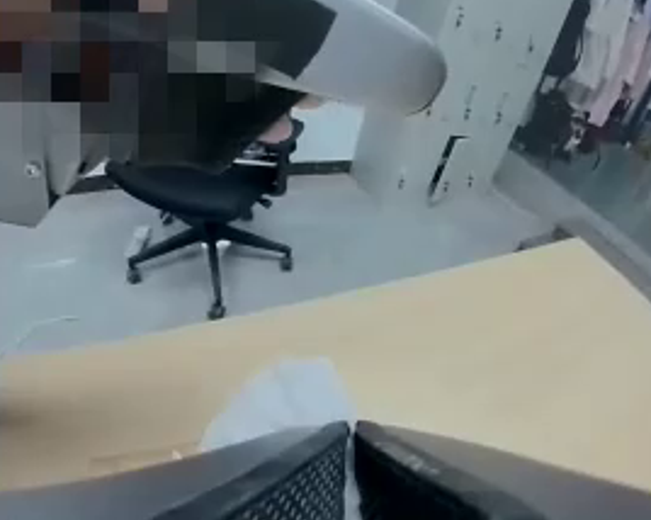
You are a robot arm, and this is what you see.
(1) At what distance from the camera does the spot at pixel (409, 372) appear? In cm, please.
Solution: 39.9cm.
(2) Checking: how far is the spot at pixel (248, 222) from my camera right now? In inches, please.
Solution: 69.7in.
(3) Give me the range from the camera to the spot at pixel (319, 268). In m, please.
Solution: 1.654m.
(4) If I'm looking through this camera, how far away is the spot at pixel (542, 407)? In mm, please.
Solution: 389mm.
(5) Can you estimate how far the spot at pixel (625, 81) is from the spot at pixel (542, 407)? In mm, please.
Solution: 3241mm.
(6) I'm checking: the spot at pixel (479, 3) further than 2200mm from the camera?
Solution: No.
